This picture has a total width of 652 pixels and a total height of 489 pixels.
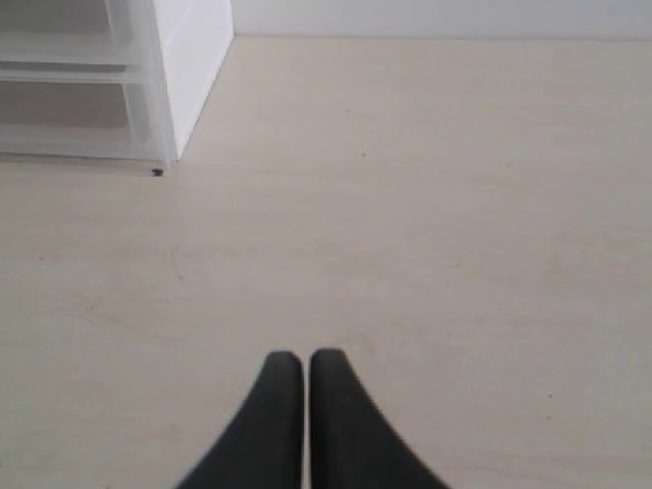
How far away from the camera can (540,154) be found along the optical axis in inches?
19.17

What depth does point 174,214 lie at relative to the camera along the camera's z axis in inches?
17.13

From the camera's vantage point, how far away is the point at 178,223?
0.427 metres

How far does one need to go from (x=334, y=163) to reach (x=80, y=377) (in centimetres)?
22.9

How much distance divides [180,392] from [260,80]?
0.336 meters

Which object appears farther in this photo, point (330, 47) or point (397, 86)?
point (330, 47)

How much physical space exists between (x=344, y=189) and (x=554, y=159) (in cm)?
15.3

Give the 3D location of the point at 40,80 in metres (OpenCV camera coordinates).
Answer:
(-0.185, -0.107, 0.432)

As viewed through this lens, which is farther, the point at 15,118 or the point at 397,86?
the point at 397,86

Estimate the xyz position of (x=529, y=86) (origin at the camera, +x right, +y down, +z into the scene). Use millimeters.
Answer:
(170, -132, 568)

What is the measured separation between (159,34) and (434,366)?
266 millimetres

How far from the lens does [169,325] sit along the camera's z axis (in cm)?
35.9

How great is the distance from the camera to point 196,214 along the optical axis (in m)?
0.435

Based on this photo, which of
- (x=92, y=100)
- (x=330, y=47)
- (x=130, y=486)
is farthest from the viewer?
(x=330, y=47)

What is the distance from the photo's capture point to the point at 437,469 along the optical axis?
11.61 inches

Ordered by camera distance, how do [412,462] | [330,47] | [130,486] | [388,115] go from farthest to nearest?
[330,47], [388,115], [130,486], [412,462]

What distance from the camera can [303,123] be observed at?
524mm

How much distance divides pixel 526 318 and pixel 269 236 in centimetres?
15.8

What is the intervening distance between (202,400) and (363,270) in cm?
12.1

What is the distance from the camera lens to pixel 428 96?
1.833 ft

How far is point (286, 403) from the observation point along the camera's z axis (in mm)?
96

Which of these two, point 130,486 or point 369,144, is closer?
point 130,486

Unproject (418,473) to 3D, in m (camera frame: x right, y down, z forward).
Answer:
(0.011, 0.026, 0.080)
